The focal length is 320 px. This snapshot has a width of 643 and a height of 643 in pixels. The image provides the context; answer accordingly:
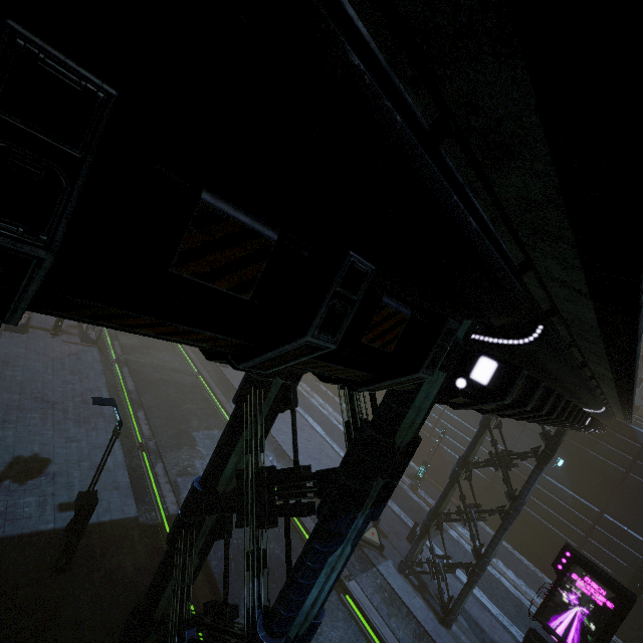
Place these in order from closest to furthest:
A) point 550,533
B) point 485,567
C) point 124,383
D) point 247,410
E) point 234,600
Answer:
point 247,410 < point 234,600 < point 485,567 < point 124,383 < point 550,533

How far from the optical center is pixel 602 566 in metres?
20.6

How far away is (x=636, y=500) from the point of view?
20484mm

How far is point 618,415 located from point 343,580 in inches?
808

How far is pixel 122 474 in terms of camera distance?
13805mm

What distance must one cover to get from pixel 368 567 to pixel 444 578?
3536 millimetres

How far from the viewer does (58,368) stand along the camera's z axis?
737 inches

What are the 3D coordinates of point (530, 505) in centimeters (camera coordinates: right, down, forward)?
(1547, 1362, 2375)

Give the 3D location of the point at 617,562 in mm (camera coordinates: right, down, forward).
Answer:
(18593, 15121, 20203)

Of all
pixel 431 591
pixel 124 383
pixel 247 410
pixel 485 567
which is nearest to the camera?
pixel 247 410

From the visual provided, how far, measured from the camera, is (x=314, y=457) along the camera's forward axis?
898 inches

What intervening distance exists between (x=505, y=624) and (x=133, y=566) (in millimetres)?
17875

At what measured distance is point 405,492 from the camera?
2417 cm

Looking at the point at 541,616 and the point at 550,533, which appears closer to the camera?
the point at 541,616

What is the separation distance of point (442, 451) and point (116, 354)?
2830cm

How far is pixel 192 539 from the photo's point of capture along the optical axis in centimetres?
597

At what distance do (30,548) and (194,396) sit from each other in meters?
15.6

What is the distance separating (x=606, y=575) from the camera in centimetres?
1206

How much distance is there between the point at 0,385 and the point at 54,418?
3266mm

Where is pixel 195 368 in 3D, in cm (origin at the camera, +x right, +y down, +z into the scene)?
(-1164, 431, 2967)

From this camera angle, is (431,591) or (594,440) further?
(594,440)

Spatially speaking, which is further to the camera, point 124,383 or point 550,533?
point 550,533

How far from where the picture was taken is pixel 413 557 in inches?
632
